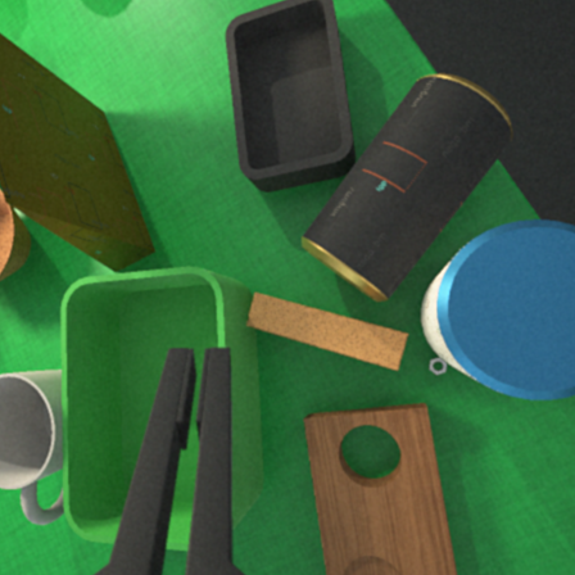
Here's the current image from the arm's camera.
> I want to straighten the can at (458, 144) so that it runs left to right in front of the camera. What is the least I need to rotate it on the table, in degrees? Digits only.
52
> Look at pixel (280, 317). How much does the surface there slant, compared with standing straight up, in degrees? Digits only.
90
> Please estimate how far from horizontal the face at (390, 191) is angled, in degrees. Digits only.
1
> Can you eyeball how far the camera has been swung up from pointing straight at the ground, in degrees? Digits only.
14
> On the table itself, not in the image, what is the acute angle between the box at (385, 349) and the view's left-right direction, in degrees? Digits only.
16
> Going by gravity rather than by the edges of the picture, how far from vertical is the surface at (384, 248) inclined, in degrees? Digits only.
61
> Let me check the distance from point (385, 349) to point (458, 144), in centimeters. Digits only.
12
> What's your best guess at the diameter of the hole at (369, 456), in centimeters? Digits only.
4
